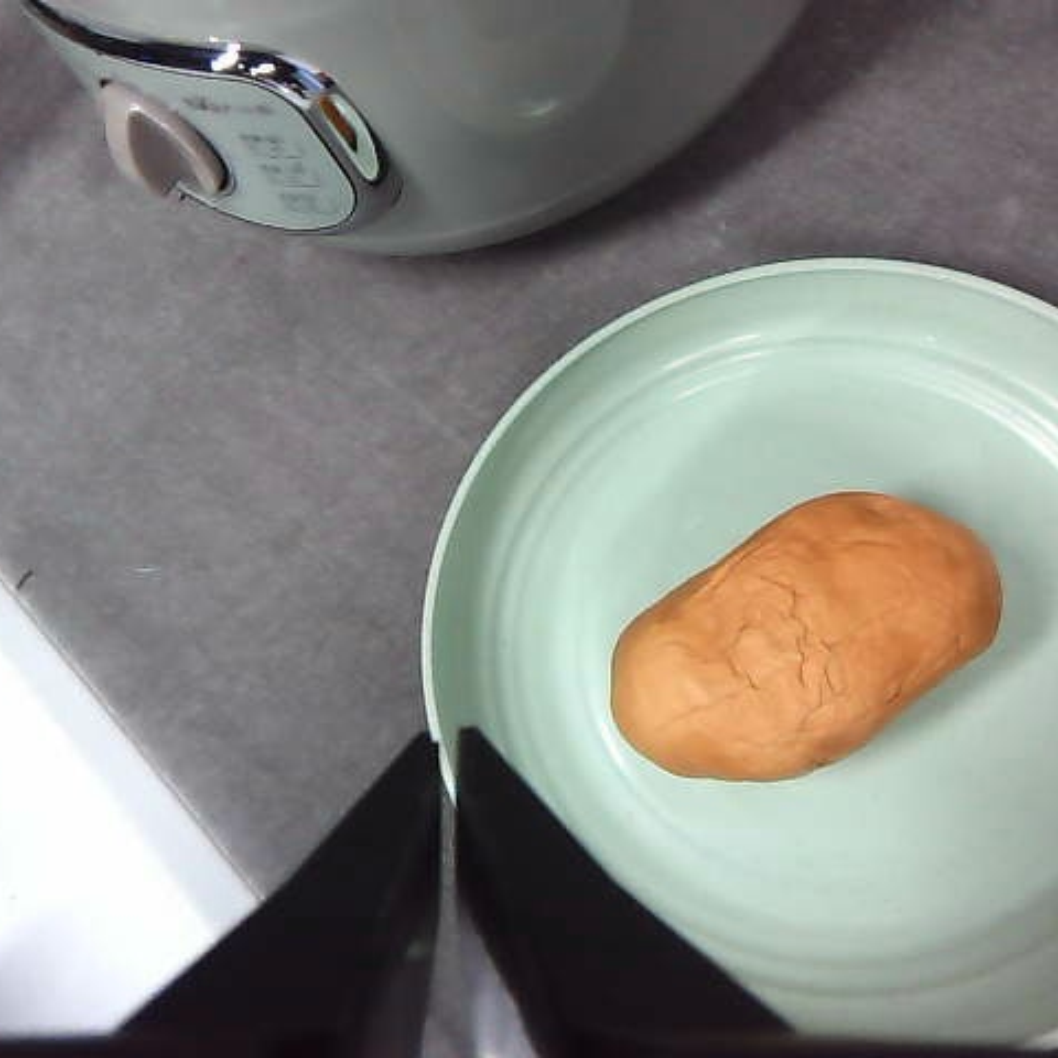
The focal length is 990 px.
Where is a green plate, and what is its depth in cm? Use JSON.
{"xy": [933, 887], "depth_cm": 24.1}
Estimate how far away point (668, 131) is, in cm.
27.8
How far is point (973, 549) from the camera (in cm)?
22.0
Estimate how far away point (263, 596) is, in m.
0.329
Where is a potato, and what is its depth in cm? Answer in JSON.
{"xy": [765, 671], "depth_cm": 21.9}
